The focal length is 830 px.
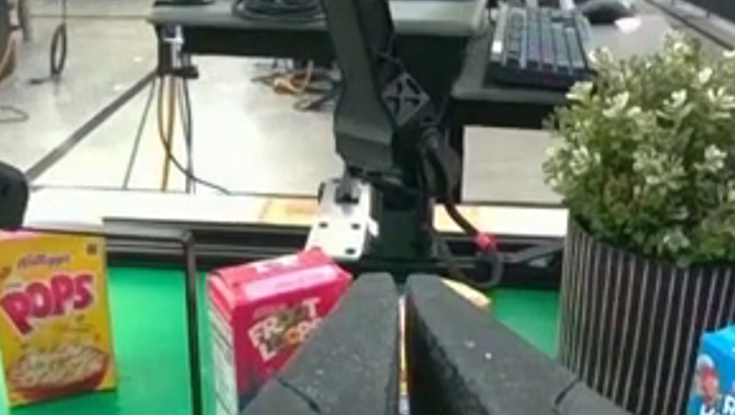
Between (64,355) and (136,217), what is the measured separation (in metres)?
0.27

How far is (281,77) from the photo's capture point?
4.49 m

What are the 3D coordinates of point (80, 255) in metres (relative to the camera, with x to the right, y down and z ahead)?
(-0.186, 0.031, 0.523)

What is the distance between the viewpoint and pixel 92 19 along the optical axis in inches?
206.04

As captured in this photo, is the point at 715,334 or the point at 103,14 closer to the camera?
the point at 715,334

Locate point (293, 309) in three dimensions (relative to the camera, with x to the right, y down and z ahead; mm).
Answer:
(-42, 56, 461)

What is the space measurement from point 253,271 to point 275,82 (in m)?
4.07

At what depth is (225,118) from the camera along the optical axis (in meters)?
3.90

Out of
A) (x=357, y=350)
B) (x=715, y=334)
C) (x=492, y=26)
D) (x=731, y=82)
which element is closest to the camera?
(x=357, y=350)

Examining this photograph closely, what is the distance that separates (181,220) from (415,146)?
25.9 centimetres

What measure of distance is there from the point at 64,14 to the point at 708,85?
16.718 ft

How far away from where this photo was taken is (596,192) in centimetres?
52.0

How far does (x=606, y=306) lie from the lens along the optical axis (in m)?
0.54

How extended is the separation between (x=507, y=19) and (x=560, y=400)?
4.281 feet

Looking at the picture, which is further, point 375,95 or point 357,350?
point 375,95

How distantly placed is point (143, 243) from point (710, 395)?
1.664ft

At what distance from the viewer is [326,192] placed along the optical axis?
0.85 m

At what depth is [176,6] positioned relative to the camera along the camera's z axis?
3.841ft

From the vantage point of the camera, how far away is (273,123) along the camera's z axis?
3.83 metres

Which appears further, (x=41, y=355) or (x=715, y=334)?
(x=41, y=355)

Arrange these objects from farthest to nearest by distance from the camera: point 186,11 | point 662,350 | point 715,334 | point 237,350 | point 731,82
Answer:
point 186,11
point 662,350
point 731,82
point 237,350
point 715,334

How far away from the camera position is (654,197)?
0.49 m

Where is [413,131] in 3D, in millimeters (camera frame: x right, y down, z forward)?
(35, -62, 663)
